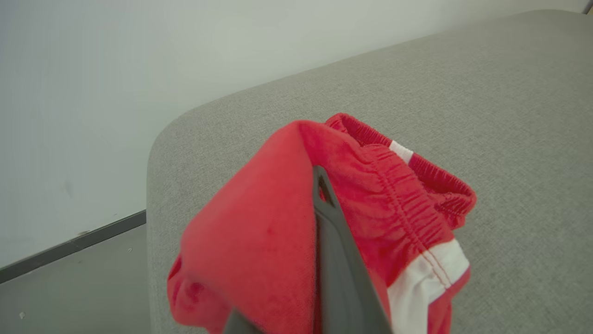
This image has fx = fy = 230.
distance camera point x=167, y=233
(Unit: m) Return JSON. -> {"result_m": 0.158}
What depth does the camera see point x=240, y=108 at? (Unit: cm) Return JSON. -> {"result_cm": 20.7}
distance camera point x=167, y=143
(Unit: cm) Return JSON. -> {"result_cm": 20.8}
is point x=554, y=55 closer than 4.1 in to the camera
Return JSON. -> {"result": false}
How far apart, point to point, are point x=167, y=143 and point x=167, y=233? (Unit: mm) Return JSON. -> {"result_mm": 89}
